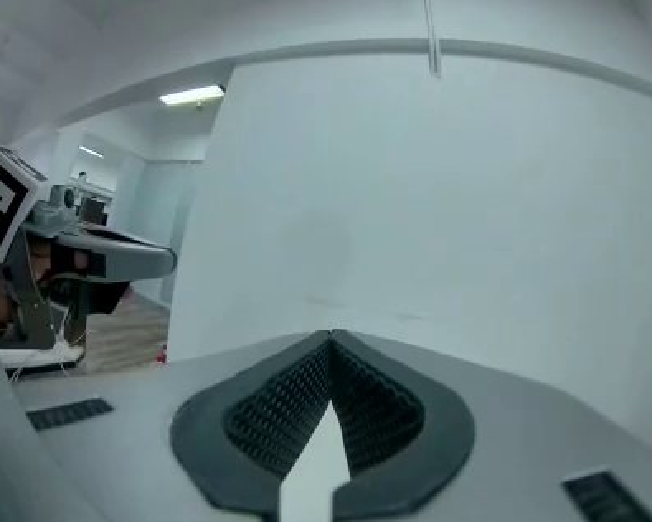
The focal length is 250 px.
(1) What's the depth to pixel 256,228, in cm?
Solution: About 97.6 centimeters.
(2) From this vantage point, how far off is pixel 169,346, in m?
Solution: It's about 1.086 meters away.
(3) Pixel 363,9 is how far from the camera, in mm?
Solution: Somewhere near 825 millimeters.
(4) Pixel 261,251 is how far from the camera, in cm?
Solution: I'd estimate 96.7 centimeters.
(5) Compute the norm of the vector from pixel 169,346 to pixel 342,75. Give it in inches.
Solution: ~58.6 inches
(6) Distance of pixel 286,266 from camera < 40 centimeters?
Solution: no
